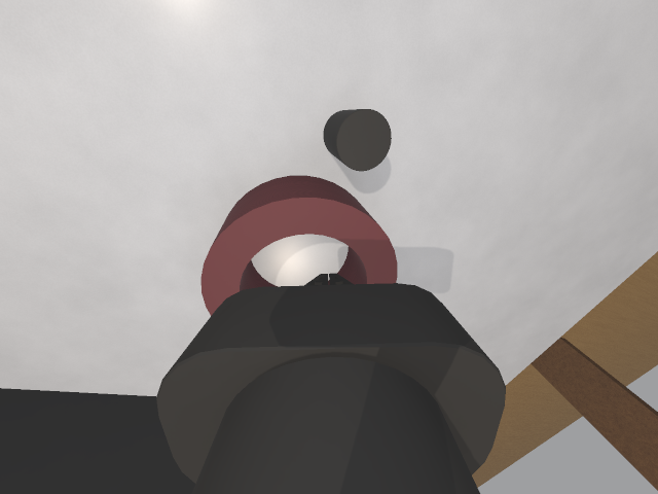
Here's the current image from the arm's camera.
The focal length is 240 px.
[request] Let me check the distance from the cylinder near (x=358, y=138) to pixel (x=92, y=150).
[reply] 14.5 centimetres.
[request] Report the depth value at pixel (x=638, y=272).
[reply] 171.2 centimetres.
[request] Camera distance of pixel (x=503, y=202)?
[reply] 19.4 centimetres.
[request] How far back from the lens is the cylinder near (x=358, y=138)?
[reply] 11.1 centimetres.
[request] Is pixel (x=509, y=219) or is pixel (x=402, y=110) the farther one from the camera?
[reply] Pixel (x=509, y=219).
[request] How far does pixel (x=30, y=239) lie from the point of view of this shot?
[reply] 14.6 centimetres.
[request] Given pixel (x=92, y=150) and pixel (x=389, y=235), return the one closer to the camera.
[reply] Pixel (x=92, y=150).
